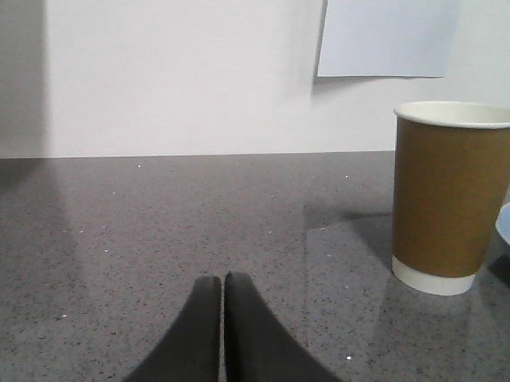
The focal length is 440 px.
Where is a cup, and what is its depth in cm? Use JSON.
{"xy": [454, 145], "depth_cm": 27.6}
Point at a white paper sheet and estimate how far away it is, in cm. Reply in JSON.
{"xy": [372, 37], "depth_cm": 61.0}
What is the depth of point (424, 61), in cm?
63.7
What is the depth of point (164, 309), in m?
0.286
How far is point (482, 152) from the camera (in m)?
0.270
